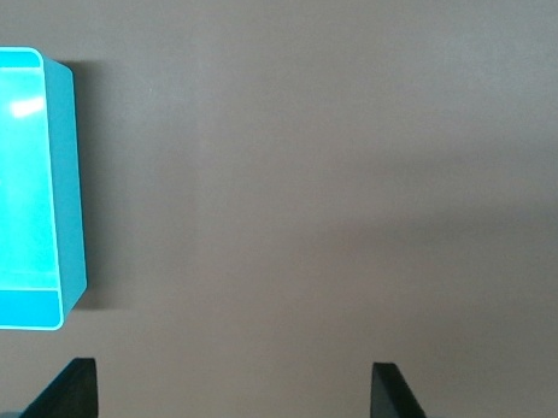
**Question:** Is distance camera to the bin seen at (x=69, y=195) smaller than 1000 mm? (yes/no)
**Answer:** Yes

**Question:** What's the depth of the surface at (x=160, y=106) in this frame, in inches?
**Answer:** 23.3 in

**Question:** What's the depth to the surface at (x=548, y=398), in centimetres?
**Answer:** 68.3 cm

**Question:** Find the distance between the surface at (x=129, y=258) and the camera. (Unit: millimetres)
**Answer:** 630 mm

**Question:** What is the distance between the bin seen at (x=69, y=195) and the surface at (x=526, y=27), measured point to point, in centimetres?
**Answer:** 60.2 cm

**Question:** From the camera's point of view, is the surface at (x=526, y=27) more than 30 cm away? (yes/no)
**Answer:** Yes

